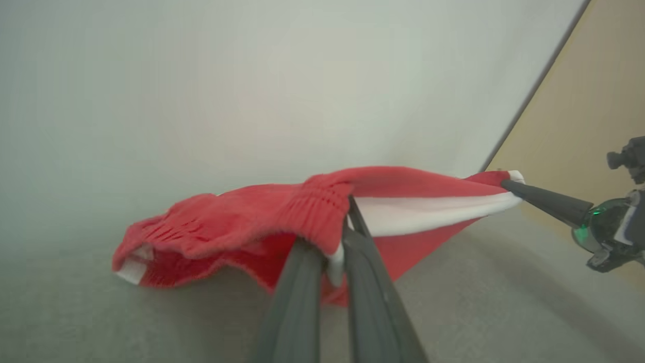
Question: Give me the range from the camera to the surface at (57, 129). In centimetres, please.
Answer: 24.2 cm from the camera.

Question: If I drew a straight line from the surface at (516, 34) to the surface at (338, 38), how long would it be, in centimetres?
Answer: About 70.4 cm, straight-line.

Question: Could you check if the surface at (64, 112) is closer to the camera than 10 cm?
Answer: no

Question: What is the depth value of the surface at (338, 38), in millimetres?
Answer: Around 396 mm.

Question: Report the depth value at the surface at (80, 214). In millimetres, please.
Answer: That's 289 mm.

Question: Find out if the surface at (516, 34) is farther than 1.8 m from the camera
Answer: no

